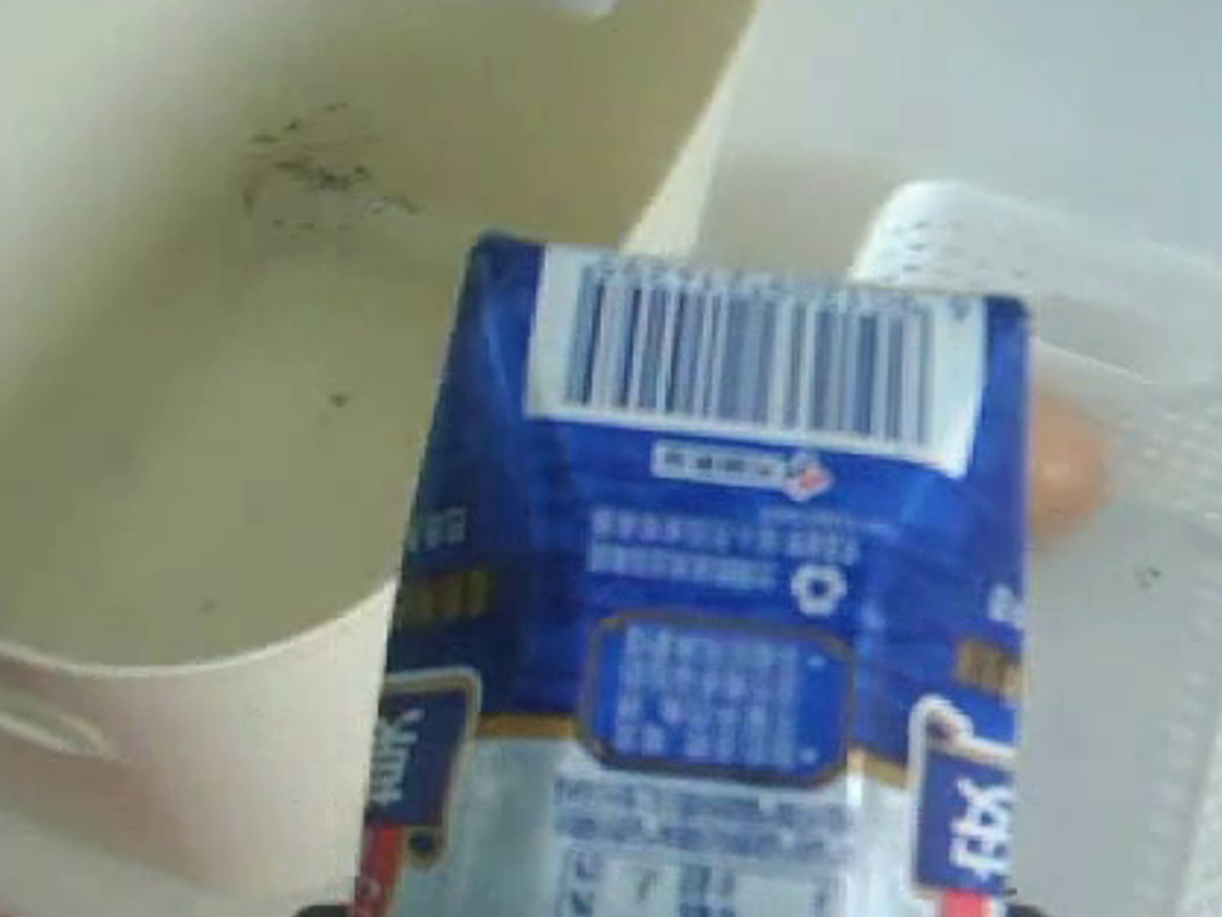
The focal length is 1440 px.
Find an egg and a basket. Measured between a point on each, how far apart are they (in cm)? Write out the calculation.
Egg: pixel (1065, 437), depth ≈ 40.6 cm
Basket: pixel (1214, 628), depth ≈ 41.6 cm
Gap in the image plane ≈ 7.0 cm
Depth gap = 41.6 - 40.6 = 1.0 cm
Distance = √(gap in the image plane² + depth gap²) = √(7.0² + 1.0²) = 7.1 cm
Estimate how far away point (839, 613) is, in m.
0.094
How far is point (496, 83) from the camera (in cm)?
42.3
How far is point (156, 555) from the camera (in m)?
0.403
